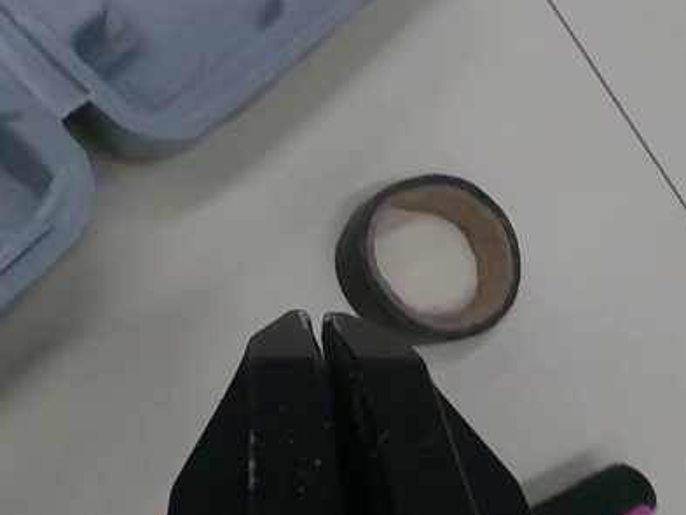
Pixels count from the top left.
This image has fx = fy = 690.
I want to know how far the spot at 496,498 is from the camera. I need it in mm. roughly 64 millimetres
I want to know how far the spot at 323,472 is from the camera. I need it in mm. roughly 62 millimetres
I want to know how far the spot at 54,184 is from the camera. I need it in mm. roughly 116 millimetres
I want to know how far the spot at 203,215 is from the camera. I need it in mm. roughly 148 millimetres
I want to know how far the spot at 447,257 is from the camera. I need it in mm. roughly 172 millimetres
I want to know how far the spot at 60,16 is from the camera. I need it in mm. roughly 144 millimetres
What depth would a depth sensor at the camera report for the spot at 529,250? I need it in mm. roughly 182 millimetres
